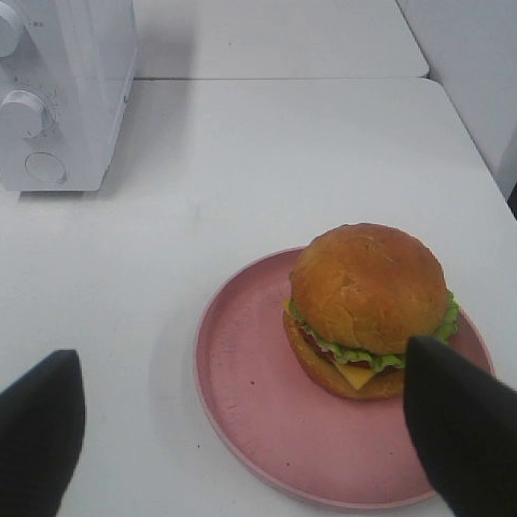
Question: How far would my fingertips travel in a straight line to get to the pink plate at pixel x=248, y=400, in millimetres? Tell me briefly.
Answer: Around 277 millimeters to the pink plate at pixel x=248, y=400.

